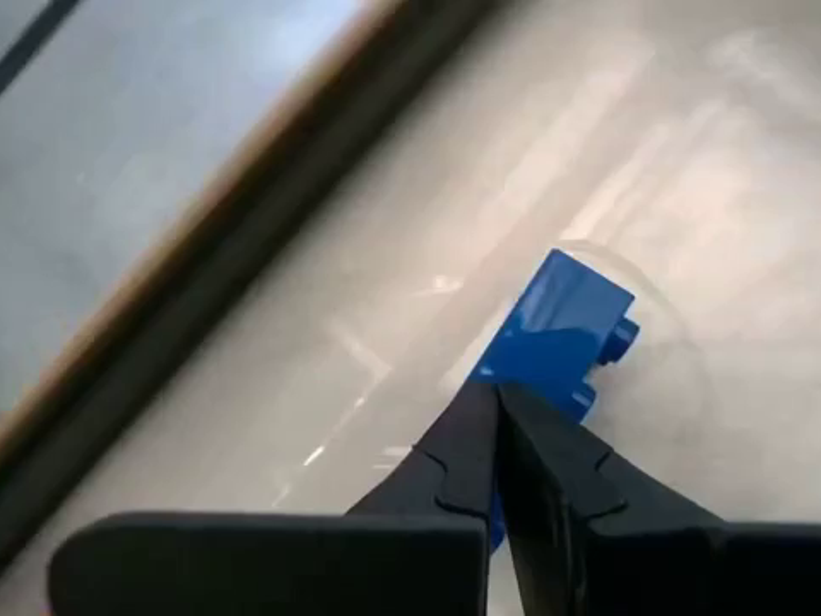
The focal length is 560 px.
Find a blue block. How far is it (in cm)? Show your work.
Position in the image: (560, 325)
Endpoints: (512, 311), (597, 366)
Span in the image = sqrt((597 - 512)^2 + (366 - 311)^2) = 101 px
True span: about 1.9 cm
Depth = focal length * true span / span in the image = 560 * 1.9 / 101 = 10.5 cm
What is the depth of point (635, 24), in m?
0.14
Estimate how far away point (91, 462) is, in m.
0.15
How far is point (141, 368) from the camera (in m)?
0.15
